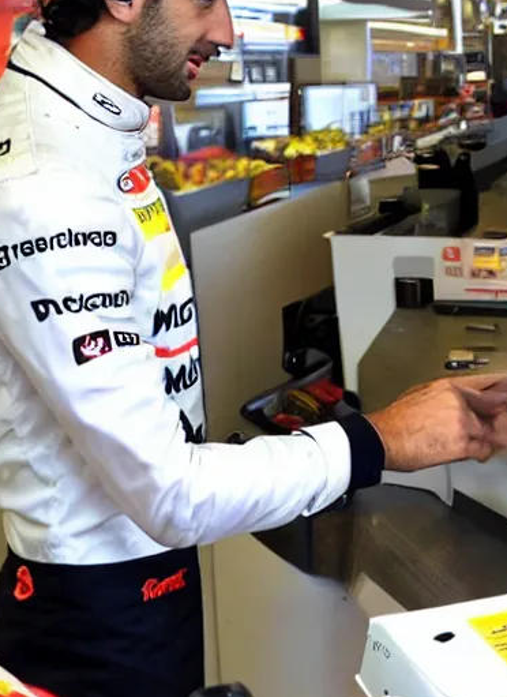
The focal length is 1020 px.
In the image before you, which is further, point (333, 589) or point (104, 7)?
point (333, 589)

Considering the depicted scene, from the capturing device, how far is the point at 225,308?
232 centimetres

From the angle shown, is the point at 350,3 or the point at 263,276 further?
the point at 350,3

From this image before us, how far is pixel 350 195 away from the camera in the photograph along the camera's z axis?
2.93 m

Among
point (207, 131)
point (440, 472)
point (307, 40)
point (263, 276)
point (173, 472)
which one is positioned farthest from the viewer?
point (307, 40)

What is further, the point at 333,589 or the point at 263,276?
the point at 263,276

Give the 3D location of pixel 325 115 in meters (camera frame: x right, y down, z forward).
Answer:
(0.28, -0.90, 3.92)

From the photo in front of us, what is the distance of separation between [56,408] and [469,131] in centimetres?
321

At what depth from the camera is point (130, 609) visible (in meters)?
1.20

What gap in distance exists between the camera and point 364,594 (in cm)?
136

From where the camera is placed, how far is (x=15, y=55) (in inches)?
44.0

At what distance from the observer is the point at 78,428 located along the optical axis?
97cm

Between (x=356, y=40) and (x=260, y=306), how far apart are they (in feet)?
6.88

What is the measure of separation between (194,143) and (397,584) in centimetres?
210

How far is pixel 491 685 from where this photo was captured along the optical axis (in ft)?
2.45

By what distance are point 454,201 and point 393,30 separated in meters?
2.22

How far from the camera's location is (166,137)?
301cm

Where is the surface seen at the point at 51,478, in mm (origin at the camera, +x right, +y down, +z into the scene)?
(-221, 141, 1133)

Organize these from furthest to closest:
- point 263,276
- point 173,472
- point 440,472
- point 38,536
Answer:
1. point 263,276
2. point 440,472
3. point 38,536
4. point 173,472

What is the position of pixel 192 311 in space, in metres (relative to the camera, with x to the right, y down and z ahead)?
(-0.07, -0.04, 1.21)

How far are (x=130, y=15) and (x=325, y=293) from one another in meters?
1.36

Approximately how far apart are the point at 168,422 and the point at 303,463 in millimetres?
145

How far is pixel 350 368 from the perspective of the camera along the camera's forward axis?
76.3 inches
